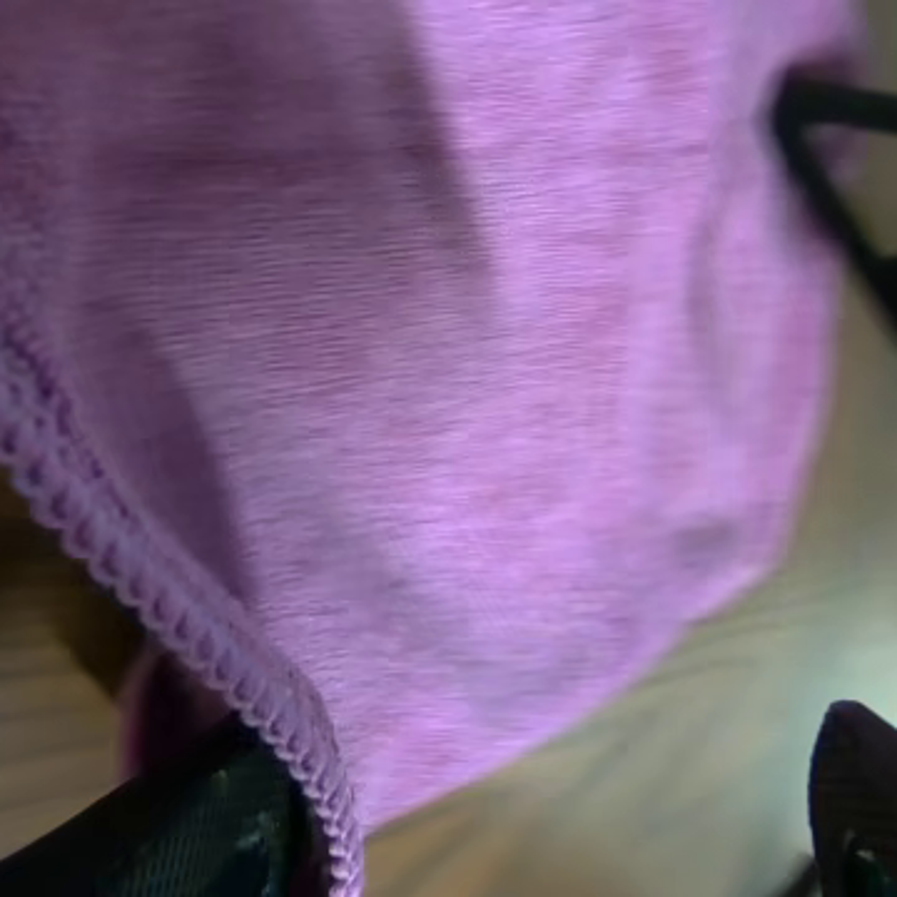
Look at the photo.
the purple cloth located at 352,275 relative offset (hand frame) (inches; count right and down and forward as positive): -1, -2, 2
